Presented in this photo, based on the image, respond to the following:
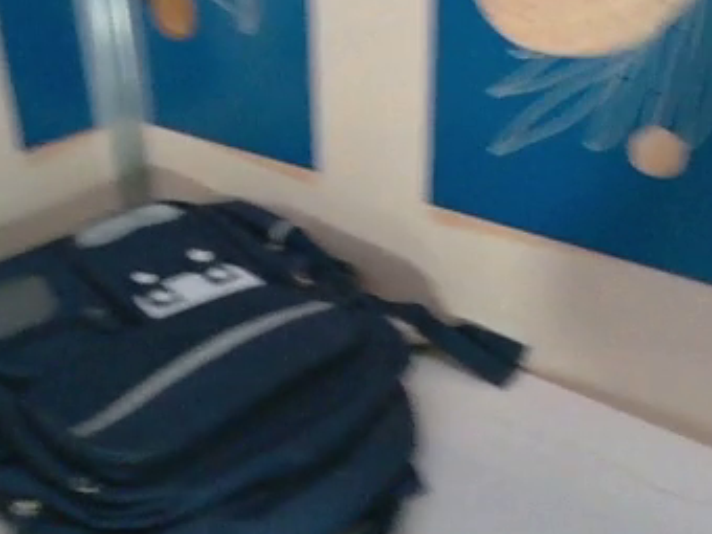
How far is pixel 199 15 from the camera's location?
0.806 m

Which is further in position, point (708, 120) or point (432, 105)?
point (432, 105)

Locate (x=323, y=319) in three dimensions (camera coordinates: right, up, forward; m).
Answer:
(-0.026, -0.041, 0.646)

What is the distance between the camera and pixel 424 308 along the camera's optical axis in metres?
0.750

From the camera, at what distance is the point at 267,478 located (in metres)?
0.511

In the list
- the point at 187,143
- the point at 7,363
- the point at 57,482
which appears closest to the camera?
the point at 57,482

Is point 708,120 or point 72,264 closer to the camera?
point 708,120

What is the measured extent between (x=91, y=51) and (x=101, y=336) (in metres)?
0.366

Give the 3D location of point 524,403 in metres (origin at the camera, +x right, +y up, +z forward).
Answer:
(0.137, -0.111, 0.673)

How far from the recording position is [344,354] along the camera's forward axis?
2.014 feet

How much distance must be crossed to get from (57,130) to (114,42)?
112mm

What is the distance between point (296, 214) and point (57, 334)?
0.266 m

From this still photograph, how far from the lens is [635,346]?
2.112 ft

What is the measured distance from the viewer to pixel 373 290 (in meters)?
0.800

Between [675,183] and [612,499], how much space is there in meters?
0.224

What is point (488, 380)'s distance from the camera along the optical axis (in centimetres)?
70.2

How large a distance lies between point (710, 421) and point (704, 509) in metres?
0.085

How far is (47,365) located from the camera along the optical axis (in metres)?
0.629

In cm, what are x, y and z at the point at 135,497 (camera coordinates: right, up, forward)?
(-13.7, -14.3, 50.9)

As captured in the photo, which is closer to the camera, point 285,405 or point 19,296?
point 285,405

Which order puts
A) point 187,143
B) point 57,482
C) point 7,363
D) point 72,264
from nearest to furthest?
point 57,482, point 7,363, point 72,264, point 187,143

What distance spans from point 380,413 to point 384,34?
31.3 centimetres

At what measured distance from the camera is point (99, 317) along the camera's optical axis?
2.270 ft
